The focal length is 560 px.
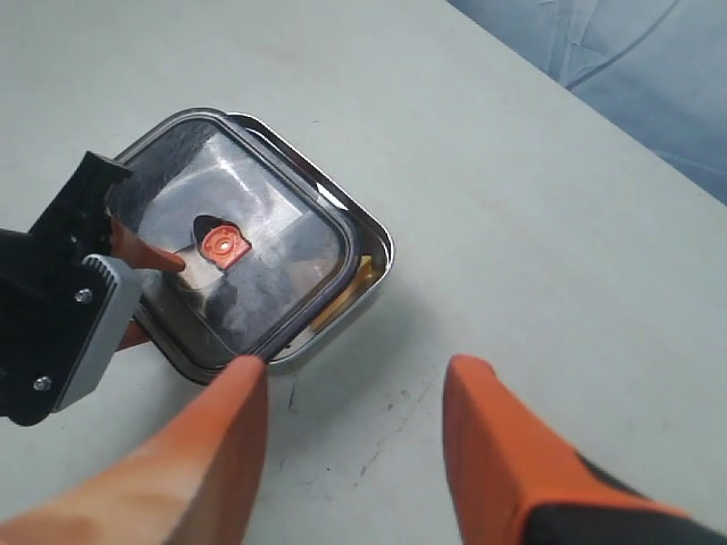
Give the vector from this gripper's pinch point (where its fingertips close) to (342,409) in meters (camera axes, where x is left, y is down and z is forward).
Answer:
(0.014, 0.089, 0.299)

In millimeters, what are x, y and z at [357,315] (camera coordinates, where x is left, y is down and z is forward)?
(4, 55, 459)

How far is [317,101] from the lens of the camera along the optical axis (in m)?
0.590

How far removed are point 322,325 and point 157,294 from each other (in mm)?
116

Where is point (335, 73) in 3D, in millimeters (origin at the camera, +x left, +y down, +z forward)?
(28, -191, 612)

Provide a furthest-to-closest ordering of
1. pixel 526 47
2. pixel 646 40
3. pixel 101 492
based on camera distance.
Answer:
pixel 526 47, pixel 646 40, pixel 101 492

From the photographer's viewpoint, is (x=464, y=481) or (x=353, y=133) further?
(x=353, y=133)

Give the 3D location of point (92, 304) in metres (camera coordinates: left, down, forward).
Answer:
(0.117, 0.025, 0.246)

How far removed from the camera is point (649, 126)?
0.591 m

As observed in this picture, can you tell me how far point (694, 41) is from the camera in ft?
1.659

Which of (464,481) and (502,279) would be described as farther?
(502,279)

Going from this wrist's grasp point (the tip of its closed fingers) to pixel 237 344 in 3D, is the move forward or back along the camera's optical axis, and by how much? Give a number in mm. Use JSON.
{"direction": "forward", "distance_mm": 250}

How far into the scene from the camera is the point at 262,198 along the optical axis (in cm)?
43.1

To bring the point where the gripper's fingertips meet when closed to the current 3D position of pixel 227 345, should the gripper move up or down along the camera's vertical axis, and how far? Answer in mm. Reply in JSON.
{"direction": "down", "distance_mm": 33}

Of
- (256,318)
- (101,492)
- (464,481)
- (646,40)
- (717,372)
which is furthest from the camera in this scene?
(646,40)

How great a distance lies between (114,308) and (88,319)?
11 mm

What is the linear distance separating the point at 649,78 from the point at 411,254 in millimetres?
309

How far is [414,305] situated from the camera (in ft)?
1.518

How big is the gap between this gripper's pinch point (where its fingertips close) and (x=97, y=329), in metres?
0.170

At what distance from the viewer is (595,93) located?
2.052 ft

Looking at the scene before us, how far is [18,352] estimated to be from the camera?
239 mm

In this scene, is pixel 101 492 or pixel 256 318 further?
pixel 256 318

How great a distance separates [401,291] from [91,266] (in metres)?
0.270

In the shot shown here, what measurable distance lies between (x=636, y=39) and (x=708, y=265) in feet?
0.762

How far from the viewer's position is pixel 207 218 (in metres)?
0.424

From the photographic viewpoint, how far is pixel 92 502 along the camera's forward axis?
66mm

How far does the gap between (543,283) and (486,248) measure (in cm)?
5.6
